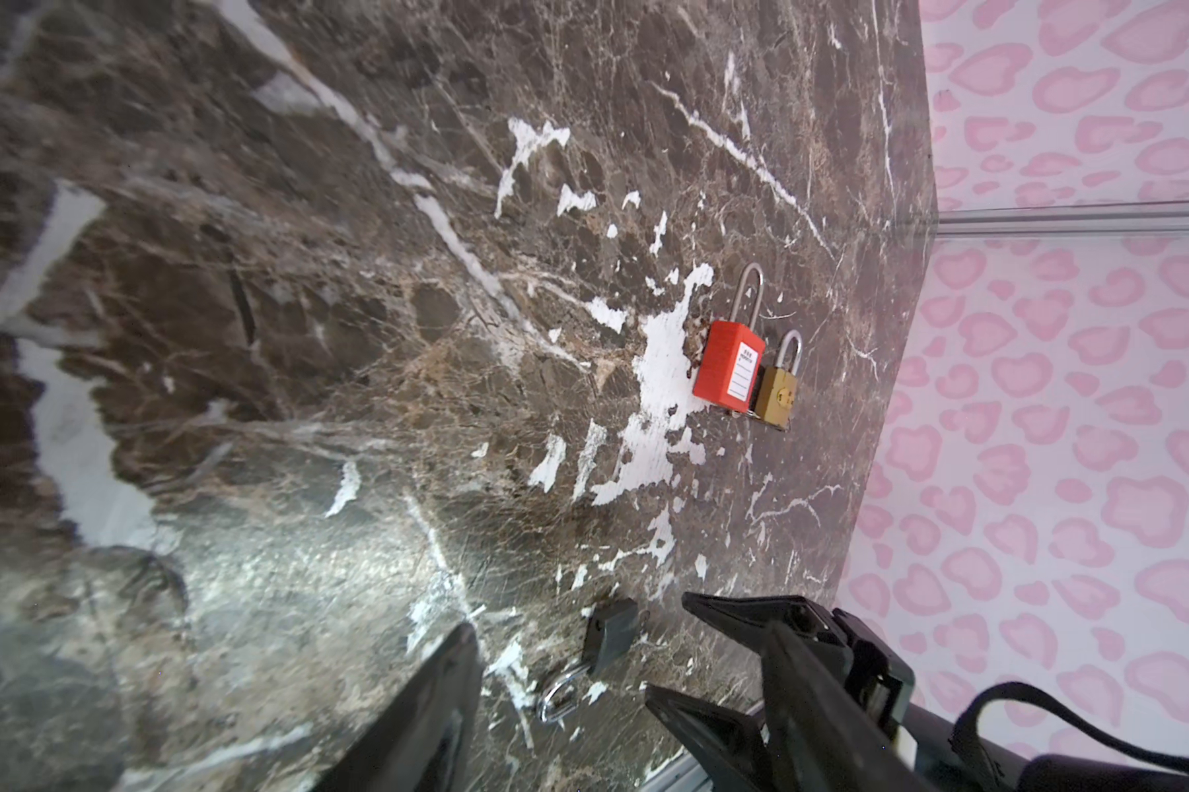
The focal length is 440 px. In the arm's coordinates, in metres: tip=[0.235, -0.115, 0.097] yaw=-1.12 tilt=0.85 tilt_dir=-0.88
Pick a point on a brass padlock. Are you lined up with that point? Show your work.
Brass padlock: at (775, 398)
Where the gripper would land if lowered straight down: (415, 501)
Gap right in the image ≈ 0.260 m
Gap up in the image ≈ -0.021 m (measured parallel to the ground, though from here the point appears above the landing spot)
Image right, in the arm's axes = (cos(yaw), sin(yaw)) = (cos(-1.12), sin(-1.12)) = (0.436, -0.900)
Image up, in the arm's axes = (-sin(yaw), cos(yaw)) = (0.900, 0.436)
Move = gap right * image right + gap up * image up = 0.260 * (0.436, -0.900) + (-0.021) * (0.900, 0.436) = (0.094, -0.243) m
Target = tip + move = (0.235, -0.115) + (0.094, -0.243) = (0.329, -0.358) m
Length of the move = sqrt(0.094^2 + (-0.243)^2) = 0.261 m
Lined up (within 0.02 m)? 0.261 >= 0.02, so no
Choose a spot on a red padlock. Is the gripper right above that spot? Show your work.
Red padlock: at (727, 367)
Where the gripper would land if lowered straight down: (415, 501)
Gap right in the image ≈ 0.175 m
Gap up in the image ≈ 0.017 m
Image right, in the arm's axes = (cos(yaw), sin(yaw)) = (cos(-1.12), sin(-1.12)) = (0.436, -0.900)
Image up, in the arm's axes = (-sin(yaw), cos(yaw)) = (0.900, 0.436)
Move = gap right * image right + gap up * image up = 0.175 * (0.436, -0.900) + 0.017 * (0.900, 0.436) = (0.092, -0.150) m
Target = tip + move = (0.235, -0.115) + (0.092, -0.150) = (0.327, -0.265) m
Length of the move = sqrt(0.092^2 + (-0.150)^2) = 0.176 m
Lined up (within 0.02 m)? 0.176 >= 0.02, so no
